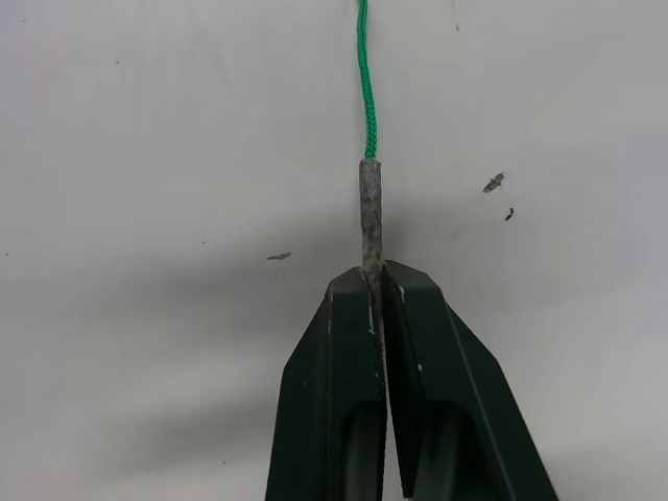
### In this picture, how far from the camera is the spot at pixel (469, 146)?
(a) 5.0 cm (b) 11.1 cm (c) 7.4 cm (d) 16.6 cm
(b)

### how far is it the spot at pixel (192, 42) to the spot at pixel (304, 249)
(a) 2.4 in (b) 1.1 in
(a)

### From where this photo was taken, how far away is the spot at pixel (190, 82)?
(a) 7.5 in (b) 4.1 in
(b)

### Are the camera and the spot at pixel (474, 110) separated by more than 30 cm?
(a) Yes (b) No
(b)

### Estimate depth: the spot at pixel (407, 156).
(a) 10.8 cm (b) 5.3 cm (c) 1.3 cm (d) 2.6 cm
(a)

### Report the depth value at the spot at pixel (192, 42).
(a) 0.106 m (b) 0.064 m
(a)

